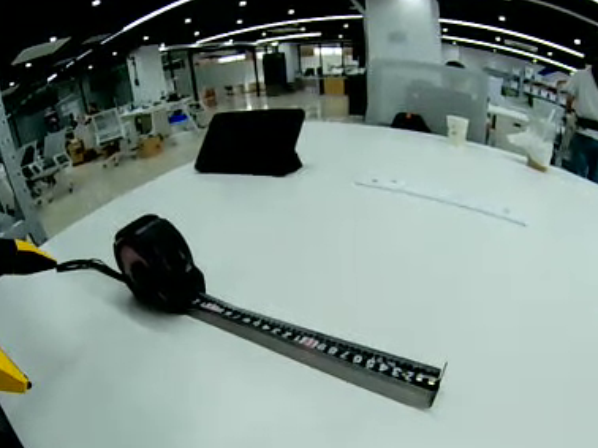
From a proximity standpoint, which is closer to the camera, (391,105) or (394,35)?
(391,105)

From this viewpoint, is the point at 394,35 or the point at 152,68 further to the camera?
the point at 152,68

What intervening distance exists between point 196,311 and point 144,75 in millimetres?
5925

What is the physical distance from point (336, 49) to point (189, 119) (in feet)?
9.03

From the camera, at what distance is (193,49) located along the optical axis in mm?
5222

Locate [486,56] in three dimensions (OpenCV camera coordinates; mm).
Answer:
(3371, -3277, 4909)

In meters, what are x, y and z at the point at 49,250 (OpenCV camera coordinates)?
(-0.436, 0.022, 0.475)

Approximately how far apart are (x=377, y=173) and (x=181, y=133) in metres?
4.60

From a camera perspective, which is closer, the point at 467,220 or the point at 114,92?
the point at 467,220

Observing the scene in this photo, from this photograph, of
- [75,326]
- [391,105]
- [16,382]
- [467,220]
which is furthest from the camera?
[391,105]

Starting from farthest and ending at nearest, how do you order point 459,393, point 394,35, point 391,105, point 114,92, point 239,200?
point 114,92
point 394,35
point 391,105
point 239,200
point 459,393

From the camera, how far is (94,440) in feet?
0.55

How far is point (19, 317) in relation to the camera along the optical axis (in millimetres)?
301

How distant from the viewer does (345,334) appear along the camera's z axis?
263mm

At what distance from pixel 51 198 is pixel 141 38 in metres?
3.48

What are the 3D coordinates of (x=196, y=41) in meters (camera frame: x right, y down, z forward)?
(-1.705, -3.395, 5.245)

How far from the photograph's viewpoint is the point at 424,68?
1098 millimetres

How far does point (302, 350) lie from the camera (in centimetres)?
23.7

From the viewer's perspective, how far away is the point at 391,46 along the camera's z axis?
434.8 cm

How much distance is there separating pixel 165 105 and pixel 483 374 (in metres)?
4.88

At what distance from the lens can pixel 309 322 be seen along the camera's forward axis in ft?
0.91

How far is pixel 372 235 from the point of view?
1.354ft

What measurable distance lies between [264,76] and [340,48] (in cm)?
138.7
